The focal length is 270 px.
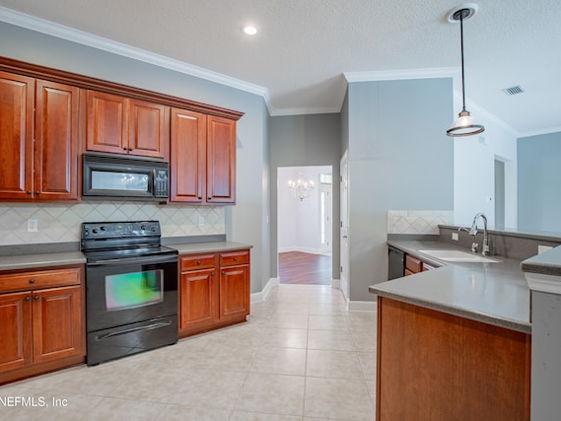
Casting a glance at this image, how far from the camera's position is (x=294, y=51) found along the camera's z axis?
3.01 m

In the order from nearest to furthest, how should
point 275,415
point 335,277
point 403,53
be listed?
point 275,415 → point 403,53 → point 335,277

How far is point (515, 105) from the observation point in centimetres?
452

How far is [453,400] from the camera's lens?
1094 mm

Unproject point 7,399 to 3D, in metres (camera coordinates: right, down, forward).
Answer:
(-1.90, 1.31, 1.84)

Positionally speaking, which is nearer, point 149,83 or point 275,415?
point 275,415

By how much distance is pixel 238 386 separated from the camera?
202 centimetres

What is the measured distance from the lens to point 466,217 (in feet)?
14.0

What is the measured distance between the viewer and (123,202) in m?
2.85

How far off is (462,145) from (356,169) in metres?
2.03

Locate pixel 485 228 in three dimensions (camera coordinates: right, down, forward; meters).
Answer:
(1.74, 0.15, 2.34)

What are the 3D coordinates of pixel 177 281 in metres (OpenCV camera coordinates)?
(-1.02, 0.70, 2.66)

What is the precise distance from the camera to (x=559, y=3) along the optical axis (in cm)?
229

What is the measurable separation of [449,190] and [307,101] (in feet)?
8.09

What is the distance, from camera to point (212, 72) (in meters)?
3.45

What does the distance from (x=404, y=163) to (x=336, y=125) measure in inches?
63.0

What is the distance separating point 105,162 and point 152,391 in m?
2.00

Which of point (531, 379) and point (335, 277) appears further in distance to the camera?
point (335, 277)

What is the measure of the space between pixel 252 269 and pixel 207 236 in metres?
0.87

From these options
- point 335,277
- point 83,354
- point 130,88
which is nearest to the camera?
point 83,354

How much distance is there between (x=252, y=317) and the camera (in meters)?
3.36

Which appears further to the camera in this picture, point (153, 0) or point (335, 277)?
point (335, 277)

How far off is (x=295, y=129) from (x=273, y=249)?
216 centimetres
